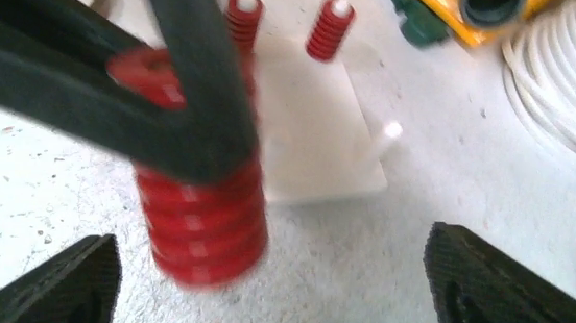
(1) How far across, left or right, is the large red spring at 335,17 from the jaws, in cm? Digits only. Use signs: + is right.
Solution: 5.4
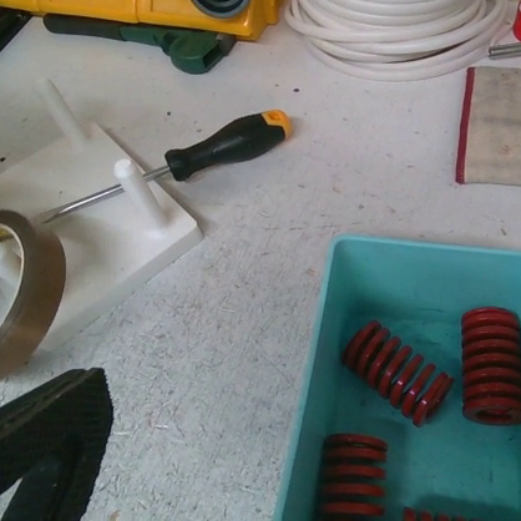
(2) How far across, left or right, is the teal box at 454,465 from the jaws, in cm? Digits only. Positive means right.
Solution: 6.3
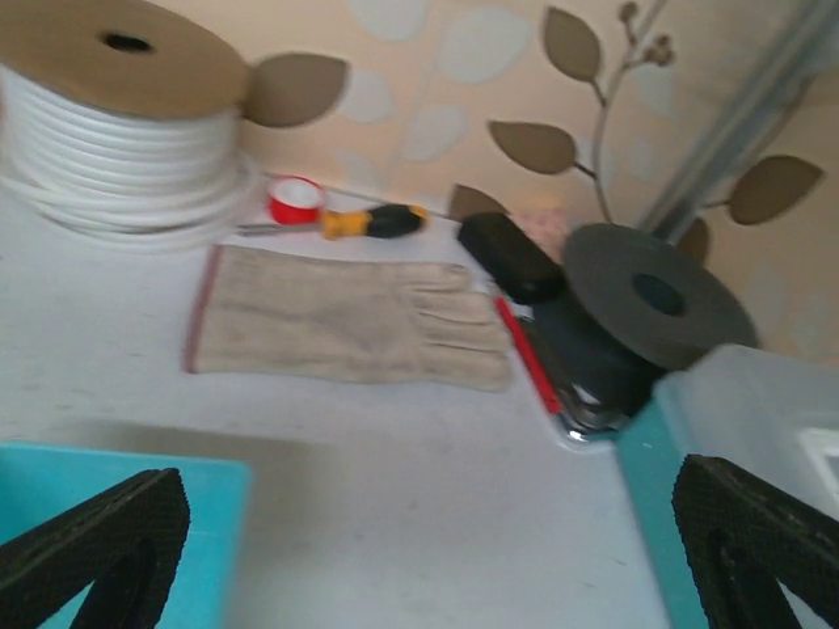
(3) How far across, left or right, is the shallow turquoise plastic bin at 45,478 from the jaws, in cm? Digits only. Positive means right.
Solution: -16.8
